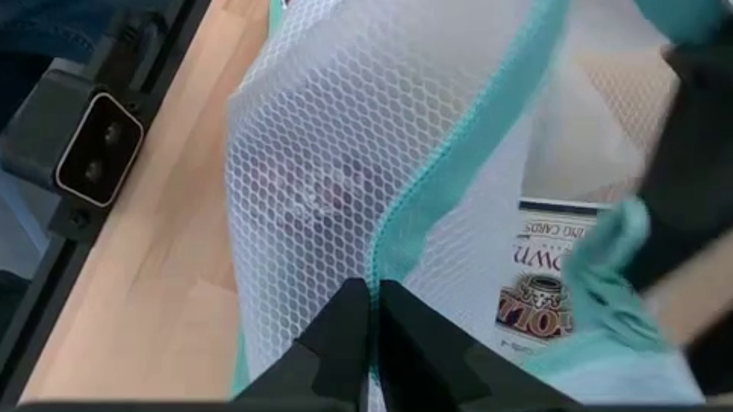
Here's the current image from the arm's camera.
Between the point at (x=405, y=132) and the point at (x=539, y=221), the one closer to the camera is the point at (x=405, y=132).
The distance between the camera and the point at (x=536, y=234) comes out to 9.0 inches.
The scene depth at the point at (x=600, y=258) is 5.3 inches.
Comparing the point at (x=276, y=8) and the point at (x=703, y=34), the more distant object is the point at (x=276, y=8).
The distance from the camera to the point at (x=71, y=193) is 7.4 inches.
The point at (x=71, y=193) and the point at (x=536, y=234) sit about 7.9 inches from each other.
